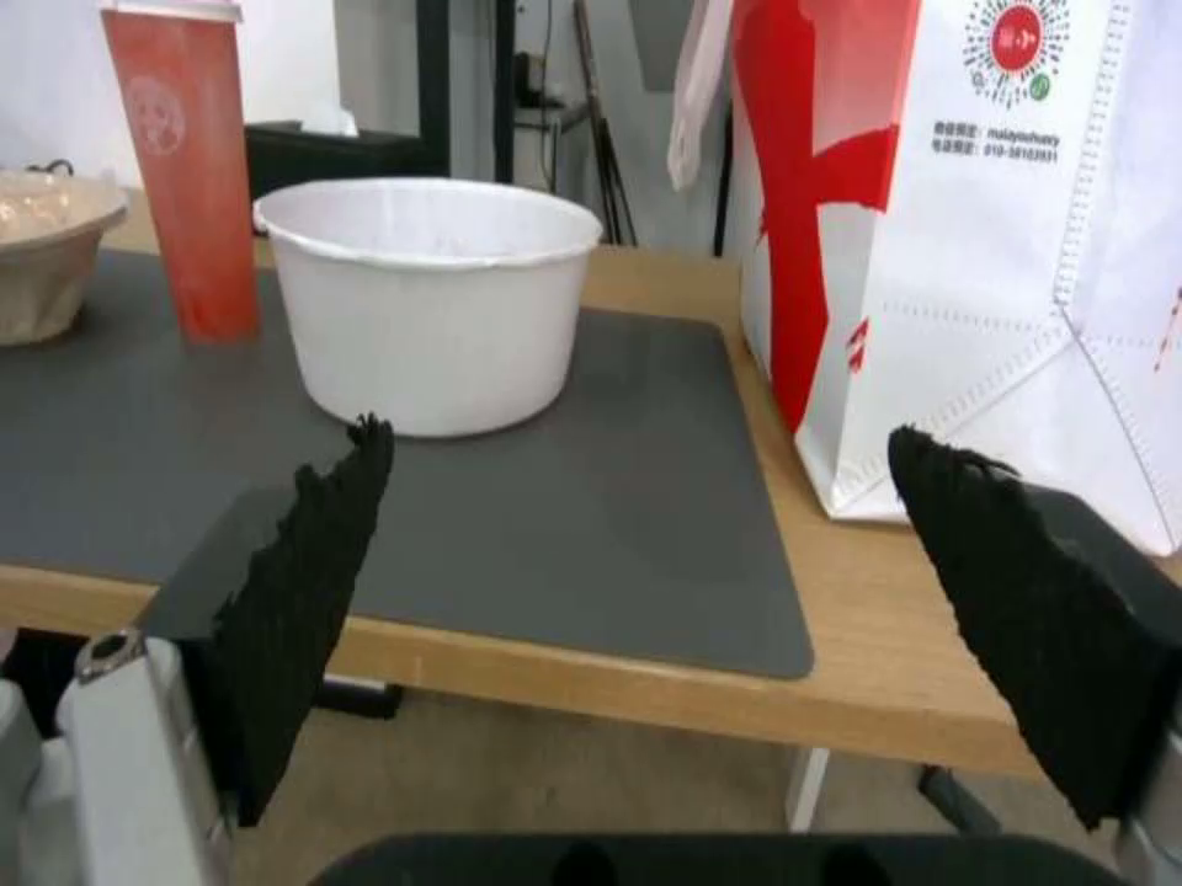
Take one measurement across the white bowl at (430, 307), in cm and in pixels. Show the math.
Physical size: about 17.9 cm
Endpoints: (286, 304), (576, 312)
Size in pixels = sqrt((576 - 286)^2 + (312 - 304)^2) = 290 px
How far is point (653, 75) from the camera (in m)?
1.988
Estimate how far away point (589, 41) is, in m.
2.657
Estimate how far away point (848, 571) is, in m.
0.323
